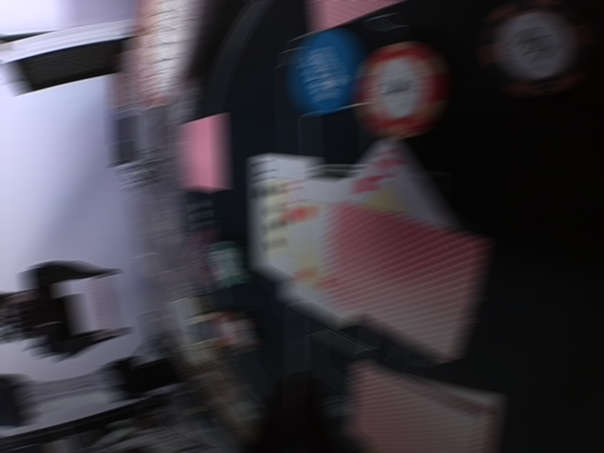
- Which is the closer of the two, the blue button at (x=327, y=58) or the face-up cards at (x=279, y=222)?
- The blue button
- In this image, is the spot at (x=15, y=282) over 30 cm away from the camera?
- Yes
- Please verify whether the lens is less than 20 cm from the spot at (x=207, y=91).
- No
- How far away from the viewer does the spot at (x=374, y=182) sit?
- About 15.6 cm
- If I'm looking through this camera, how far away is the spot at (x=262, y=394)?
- About 30.4 cm
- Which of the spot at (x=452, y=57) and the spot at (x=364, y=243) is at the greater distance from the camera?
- The spot at (x=364, y=243)
